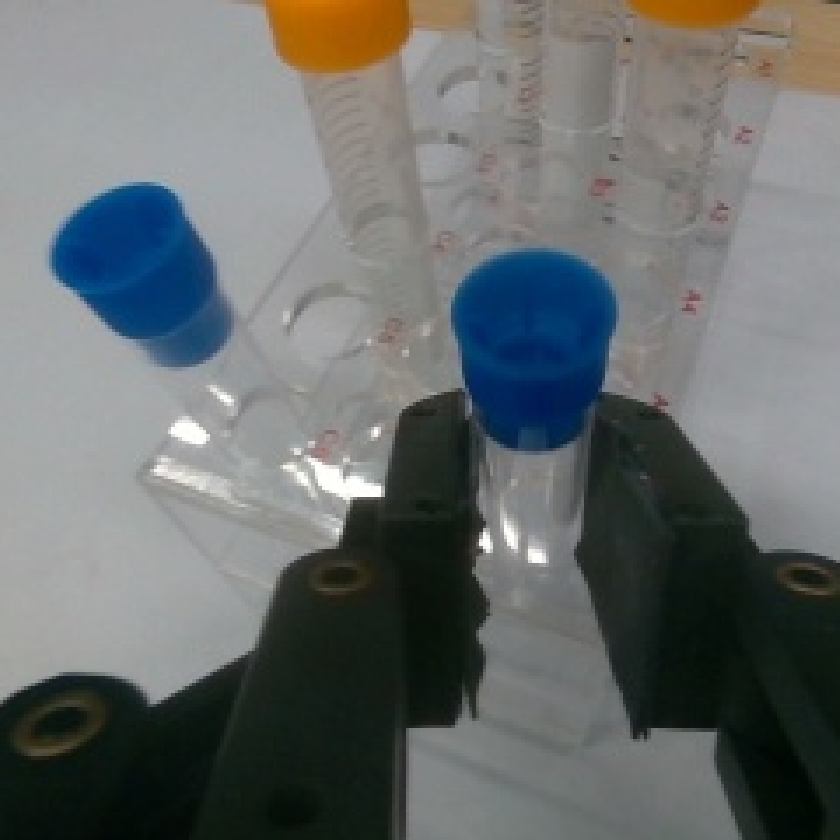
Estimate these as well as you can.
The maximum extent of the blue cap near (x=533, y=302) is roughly 21mm.
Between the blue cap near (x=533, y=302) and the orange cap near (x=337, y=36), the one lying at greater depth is the orange cap.
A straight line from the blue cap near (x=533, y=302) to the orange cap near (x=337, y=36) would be 59mm long.
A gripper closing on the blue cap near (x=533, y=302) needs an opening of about 14mm.
